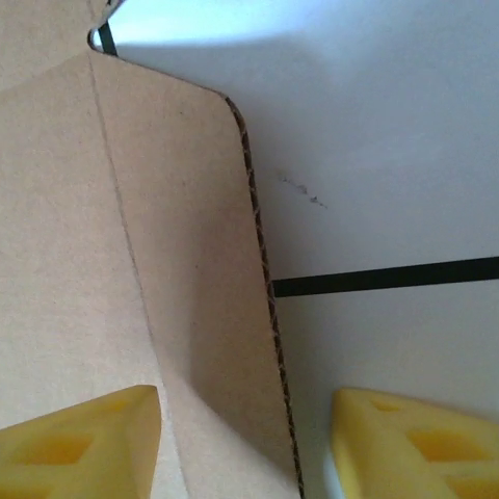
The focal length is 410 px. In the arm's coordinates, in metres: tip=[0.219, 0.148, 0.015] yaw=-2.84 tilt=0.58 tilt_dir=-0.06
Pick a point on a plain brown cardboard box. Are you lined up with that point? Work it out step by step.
Plain brown cardboard box: pixel (84, 262)
Going straight down, the gripper lands at: (258, 395)
Gap right in the image ≈ -0.056 m
Gap up in the image ≈ 0.026 m
Image right, in the arm's axes = (cos(yaw), sin(yaw)) = (cos(-2.84), sin(-2.84)) = (-0.955, -0.297)
Image up, in the arm's axes = (-sin(yaw), cos(yaw)) = (0.297, -0.955)
Move = gap right · image right + gap up · image up = -0.056 · (-0.955, -0.297) + 0.026 · (0.297, -0.955) = (0.061, -0.008) m
Goal = tip + move = (0.219, 0.148) + (0.061, -0.008) = (0.280, 0.140) m
Distance to move = √(0.061² + (-0.008)²) = 0.062 m
Lined up (within 0.02 m)? 0.062 ≥ 0.02, so no
